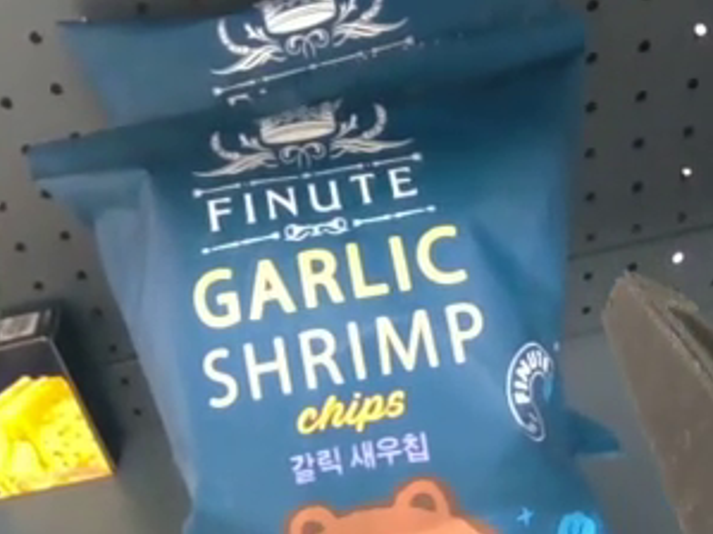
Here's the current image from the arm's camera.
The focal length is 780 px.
Measure the straight-line distance from the blue foil bag @ (373, 377) to the spot at (537, 129).
Answer:
4.3 inches
Measure the straight-line distance from the spot at (82, 270) to the spot at (659, 34).
Answer:
12.1 inches
Measure the straight-line distance from the spot at (633, 182) to the spot at (420, 458).
Answer:
9.9 inches
Measure the straight-line distance from the spot at (187, 365) to the spot at (3, 46).
Answer:
7.4 inches
distance from camera to the blue foil bag @ (373, 377)?
Answer:
9.8 inches
is the spot at (633, 182) more distant from the lens than the spot at (187, 365)
Answer:
Yes
Find the depth of the spot at (3, 46).
Answer:
13.4 inches
Which is at a greater distance from the camera, the spot at (82, 270) or the spot at (420, 458)?
Answer:
The spot at (82, 270)
